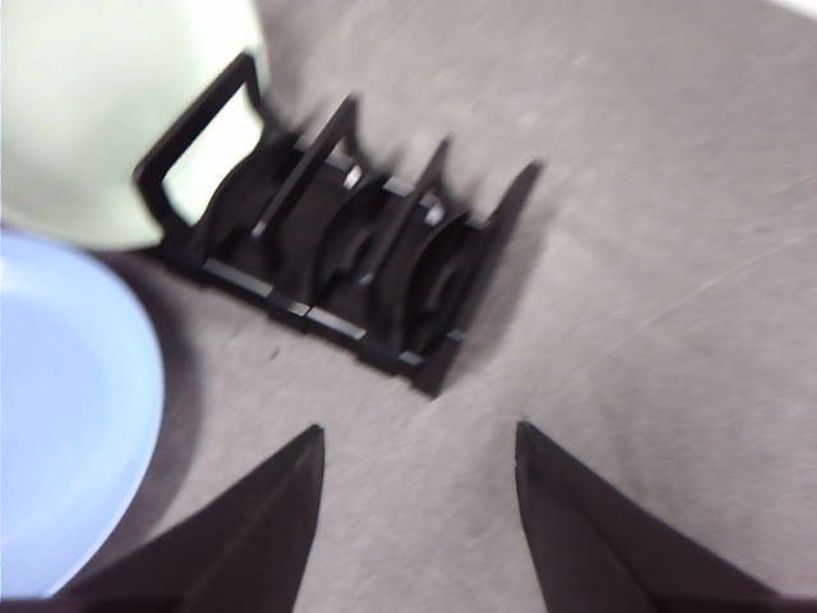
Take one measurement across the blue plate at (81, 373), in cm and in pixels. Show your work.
Real size ~ 15.5 cm
Edge pixels: (81, 254), (81, 567)
Size in pixels = 567 - 254 = 313 px
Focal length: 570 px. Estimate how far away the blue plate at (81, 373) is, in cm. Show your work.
Depth = focal length * real size / size in pixels = 570 * 15.5 / 313 = 28.2 cm
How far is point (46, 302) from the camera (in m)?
0.31
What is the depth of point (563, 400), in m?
0.34
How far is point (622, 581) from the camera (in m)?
0.07
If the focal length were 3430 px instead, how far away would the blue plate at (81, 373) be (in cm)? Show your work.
Depth = focal length * real size / size in pixels = 3430 * 15.5 / 313 = 169.9 cm
